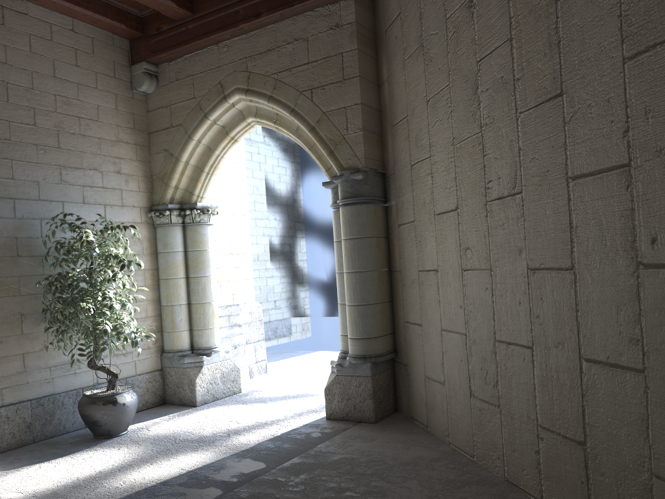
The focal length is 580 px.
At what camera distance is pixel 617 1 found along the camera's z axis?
189 centimetres

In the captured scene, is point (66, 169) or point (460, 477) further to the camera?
point (66, 169)

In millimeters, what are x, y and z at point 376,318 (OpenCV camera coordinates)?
(310, 295, 4004)

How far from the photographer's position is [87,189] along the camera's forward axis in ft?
14.8

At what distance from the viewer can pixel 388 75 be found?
3999 mm

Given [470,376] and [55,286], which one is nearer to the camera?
[470,376]

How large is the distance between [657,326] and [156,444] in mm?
3120

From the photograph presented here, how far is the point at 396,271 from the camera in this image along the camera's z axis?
4.09 metres

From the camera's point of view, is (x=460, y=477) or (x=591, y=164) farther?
(x=460, y=477)

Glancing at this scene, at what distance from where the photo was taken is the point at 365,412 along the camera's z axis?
13.1ft

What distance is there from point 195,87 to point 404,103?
6.35 feet

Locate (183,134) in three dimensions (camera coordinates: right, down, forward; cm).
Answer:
(-125, -119, 484)

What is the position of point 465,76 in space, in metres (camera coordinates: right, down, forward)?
(0.68, -1.01, 2.91)

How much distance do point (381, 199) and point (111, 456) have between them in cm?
247

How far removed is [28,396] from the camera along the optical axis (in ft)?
13.2

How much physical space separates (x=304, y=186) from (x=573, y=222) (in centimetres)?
453

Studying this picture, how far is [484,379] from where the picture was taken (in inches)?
116

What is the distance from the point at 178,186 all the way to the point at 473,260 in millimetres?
2971

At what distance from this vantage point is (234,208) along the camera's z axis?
597 cm

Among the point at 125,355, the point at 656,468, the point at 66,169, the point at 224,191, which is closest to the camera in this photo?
the point at 656,468

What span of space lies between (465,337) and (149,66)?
3558 millimetres

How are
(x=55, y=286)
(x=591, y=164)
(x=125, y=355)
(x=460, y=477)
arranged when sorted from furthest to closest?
(x=125, y=355) > (x=55, y=286) > (x=460, y=477) > (x=591, y=164)

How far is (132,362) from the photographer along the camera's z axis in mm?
4793
